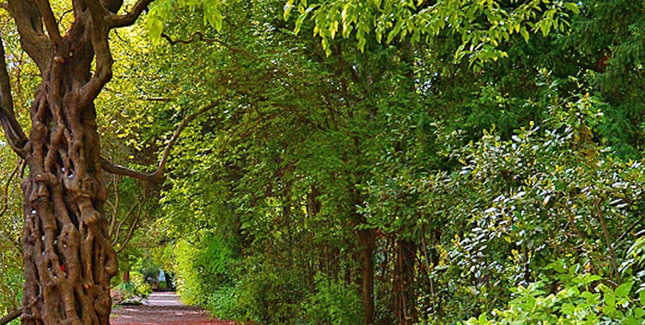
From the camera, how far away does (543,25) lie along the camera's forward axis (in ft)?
21.0

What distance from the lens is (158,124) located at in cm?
1534

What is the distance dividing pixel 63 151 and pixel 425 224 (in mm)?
3914

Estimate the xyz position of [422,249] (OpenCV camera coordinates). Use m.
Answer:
(1.09, 0.94, 9.22)

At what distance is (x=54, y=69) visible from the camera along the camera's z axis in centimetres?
890

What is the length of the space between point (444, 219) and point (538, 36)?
8.88 ft

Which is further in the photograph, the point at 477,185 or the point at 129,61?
the point at 129,61

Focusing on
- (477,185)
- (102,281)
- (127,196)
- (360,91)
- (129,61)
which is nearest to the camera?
(477,185)

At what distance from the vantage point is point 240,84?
38.9 ft

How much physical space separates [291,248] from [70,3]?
20.3ft

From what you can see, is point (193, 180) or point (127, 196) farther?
point (127, 196)

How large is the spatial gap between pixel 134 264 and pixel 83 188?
78.4 feet

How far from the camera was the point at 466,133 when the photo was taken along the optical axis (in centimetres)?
928

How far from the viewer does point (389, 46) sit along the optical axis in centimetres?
1072

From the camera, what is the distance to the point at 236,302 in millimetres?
19737

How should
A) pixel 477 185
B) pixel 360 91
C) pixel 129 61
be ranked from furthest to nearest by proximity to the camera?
pixel 129 61, pixel 360 91, pixel 477 185

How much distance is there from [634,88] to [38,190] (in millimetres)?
6375

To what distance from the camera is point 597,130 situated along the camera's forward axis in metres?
8.41

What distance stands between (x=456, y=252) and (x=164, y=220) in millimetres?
13392

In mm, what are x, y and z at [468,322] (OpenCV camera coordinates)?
(658, 723, 3840)

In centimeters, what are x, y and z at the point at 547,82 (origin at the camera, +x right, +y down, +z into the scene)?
(186, -66, 698)

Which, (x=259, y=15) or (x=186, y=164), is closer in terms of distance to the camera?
(x=259, y=15)

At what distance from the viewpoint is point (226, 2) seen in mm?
11609
